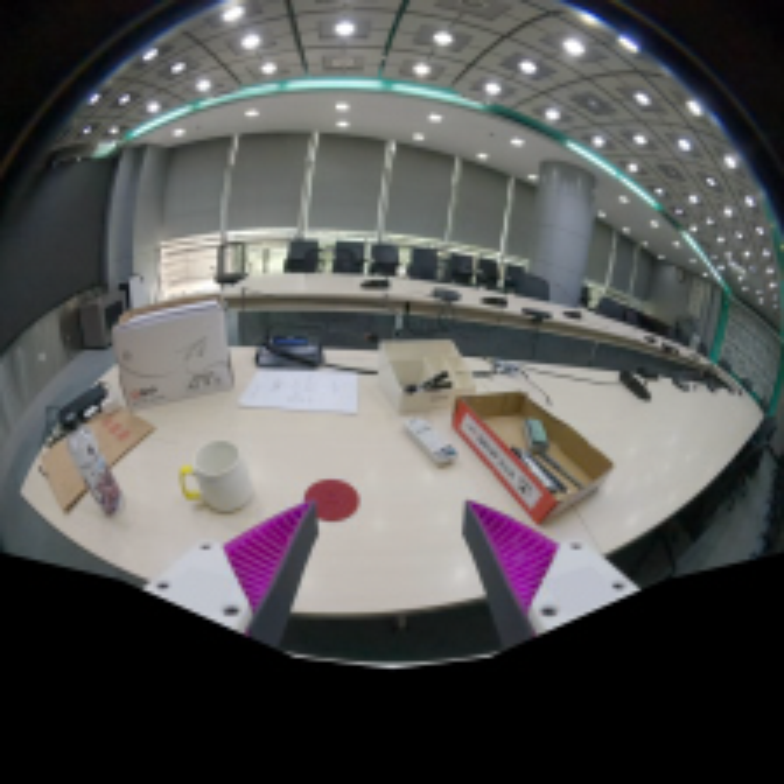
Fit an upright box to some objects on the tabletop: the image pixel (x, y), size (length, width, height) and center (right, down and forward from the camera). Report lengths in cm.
- white mug: [222, 477], [11.4, 9.9, 8.6], [-28.3, 14.3, 40.7] cm

